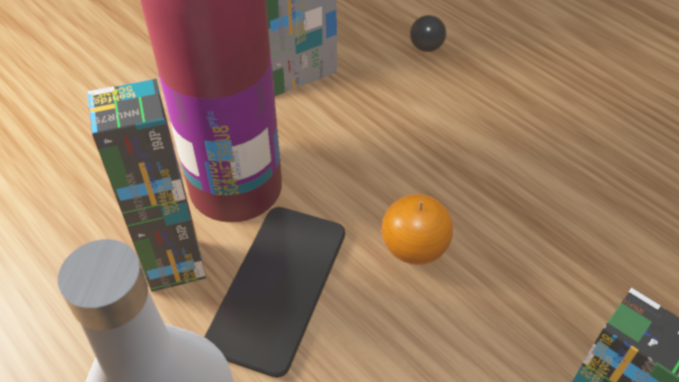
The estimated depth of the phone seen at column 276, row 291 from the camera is 60.4 cm.
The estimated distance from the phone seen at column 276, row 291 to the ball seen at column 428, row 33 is 33.5 cm.
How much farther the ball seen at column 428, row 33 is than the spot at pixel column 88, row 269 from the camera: 50.0 cm.
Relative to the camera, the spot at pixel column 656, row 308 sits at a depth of 41.4 cm.
